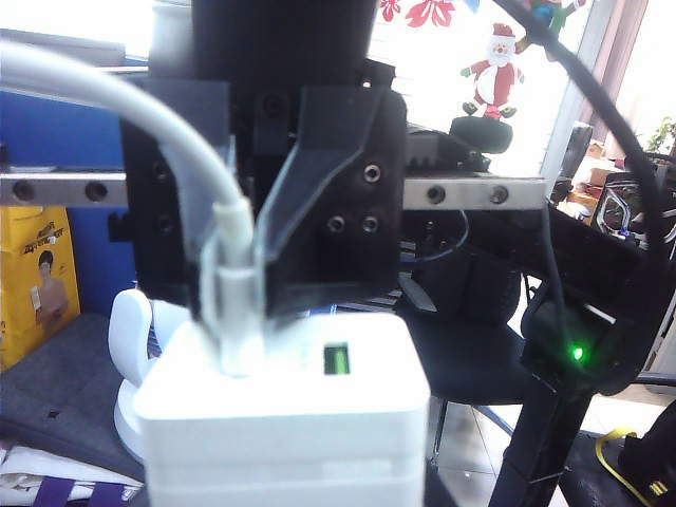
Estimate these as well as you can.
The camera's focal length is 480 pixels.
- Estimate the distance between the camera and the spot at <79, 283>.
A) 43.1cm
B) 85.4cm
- B
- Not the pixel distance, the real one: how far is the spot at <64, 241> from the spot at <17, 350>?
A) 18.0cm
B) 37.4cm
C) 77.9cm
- A
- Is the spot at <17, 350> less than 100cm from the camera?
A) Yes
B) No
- A
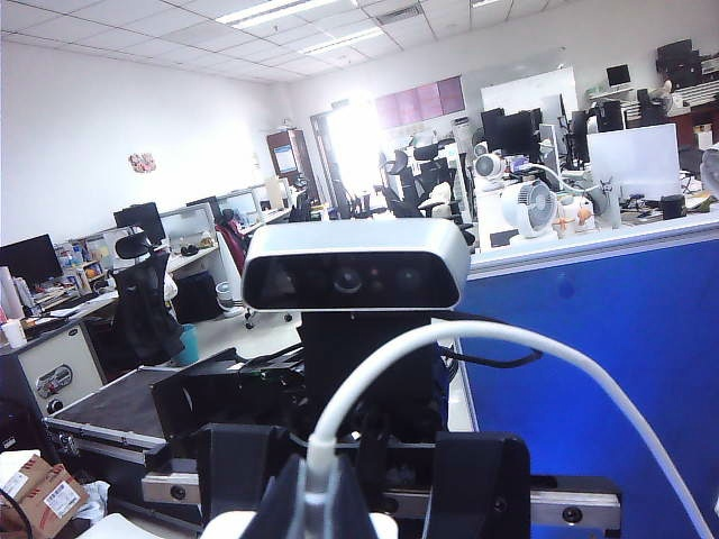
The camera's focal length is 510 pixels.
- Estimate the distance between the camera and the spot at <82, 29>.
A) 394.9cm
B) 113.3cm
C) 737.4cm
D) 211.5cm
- A
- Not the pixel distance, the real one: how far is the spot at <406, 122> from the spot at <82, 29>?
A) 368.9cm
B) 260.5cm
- A
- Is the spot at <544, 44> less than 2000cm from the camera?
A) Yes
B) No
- A
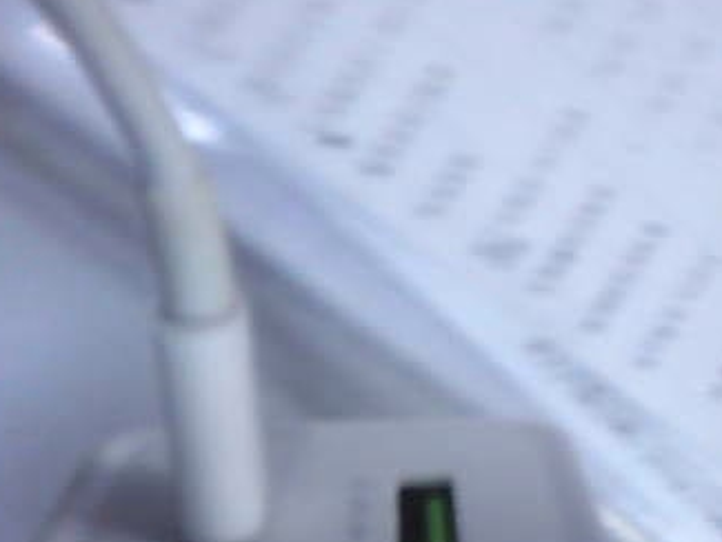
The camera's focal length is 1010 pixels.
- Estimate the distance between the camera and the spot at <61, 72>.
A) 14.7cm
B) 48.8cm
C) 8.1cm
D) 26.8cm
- A
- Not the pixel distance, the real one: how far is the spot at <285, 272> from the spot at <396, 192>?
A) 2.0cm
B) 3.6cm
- A
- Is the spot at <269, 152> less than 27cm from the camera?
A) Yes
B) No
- A
